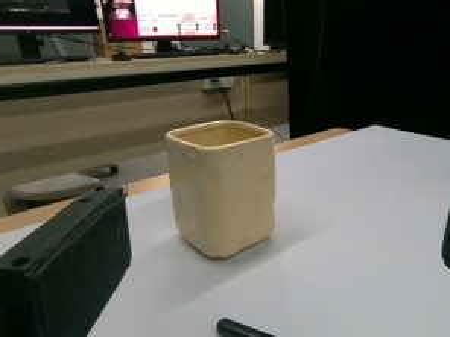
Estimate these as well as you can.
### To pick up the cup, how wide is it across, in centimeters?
around 9.4 cm

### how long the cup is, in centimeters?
around 13.4 cm

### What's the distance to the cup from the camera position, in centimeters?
around 25.7 cm

